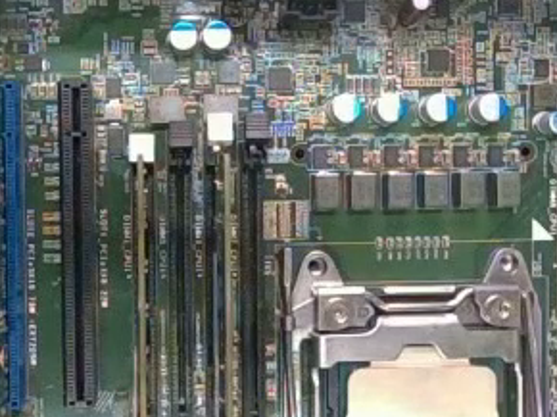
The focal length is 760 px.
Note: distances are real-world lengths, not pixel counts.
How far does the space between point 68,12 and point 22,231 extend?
64mm

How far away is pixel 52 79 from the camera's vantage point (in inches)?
8.28

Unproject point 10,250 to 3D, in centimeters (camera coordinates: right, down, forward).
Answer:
(-7.3, 1.2, 20.2)

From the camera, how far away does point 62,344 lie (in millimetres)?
211

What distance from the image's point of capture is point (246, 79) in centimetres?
21.8

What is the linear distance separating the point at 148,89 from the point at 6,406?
96mm

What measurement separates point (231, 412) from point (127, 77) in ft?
0.33

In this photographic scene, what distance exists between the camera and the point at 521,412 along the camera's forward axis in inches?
8.93

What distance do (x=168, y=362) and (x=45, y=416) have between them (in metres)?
0.04

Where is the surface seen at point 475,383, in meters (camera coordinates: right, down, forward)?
(0.055, 0.049, 0.224)

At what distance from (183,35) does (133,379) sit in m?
0.10

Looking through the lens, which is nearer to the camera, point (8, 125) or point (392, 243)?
point (8, 125)

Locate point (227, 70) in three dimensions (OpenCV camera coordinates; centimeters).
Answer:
(-1.5, -3.9, 21.6)

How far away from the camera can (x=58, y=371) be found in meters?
0.21

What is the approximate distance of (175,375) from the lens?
0.709 feet

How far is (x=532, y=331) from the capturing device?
0.23 metres

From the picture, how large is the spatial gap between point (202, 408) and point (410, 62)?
0.380ft

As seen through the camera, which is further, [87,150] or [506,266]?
[506,266]

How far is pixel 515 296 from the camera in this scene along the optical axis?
228 millimetres

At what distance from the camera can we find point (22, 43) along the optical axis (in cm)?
20.9

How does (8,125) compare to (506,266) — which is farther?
(506,266)
